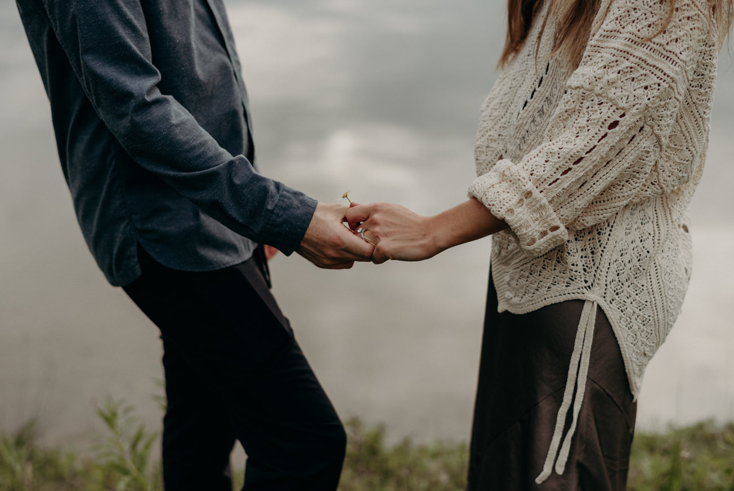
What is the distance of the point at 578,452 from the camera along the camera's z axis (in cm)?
123

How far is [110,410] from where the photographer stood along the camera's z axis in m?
2.12

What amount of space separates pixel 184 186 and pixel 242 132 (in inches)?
11.9

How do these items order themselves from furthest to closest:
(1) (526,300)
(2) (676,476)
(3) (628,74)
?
(2) (676,476) → (1) (526,300) → (3) (628,74)

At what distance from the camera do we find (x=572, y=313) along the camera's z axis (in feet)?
3.97

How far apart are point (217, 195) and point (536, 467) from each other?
0.89 m

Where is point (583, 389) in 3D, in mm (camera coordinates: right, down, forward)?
(448, 298, 1199)

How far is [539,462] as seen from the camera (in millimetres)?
1230

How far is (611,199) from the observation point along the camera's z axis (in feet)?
3.77

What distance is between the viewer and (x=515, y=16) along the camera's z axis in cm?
141

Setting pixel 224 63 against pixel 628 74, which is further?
pixel 224 63

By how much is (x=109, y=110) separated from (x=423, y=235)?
706mm

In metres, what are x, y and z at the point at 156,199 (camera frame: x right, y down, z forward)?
(-0.49, -0.11, 1.35)

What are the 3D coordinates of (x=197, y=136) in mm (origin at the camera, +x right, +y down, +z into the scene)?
(-361, -231, 1243)

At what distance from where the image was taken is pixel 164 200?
135cm

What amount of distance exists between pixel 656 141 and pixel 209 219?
990mm

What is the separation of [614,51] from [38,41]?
1.23 m

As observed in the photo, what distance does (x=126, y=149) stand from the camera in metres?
1.24

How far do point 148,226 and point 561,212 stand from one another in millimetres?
903

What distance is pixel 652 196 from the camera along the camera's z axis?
3.92 ft

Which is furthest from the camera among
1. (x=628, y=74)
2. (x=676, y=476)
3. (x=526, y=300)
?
(x=676, y=476)
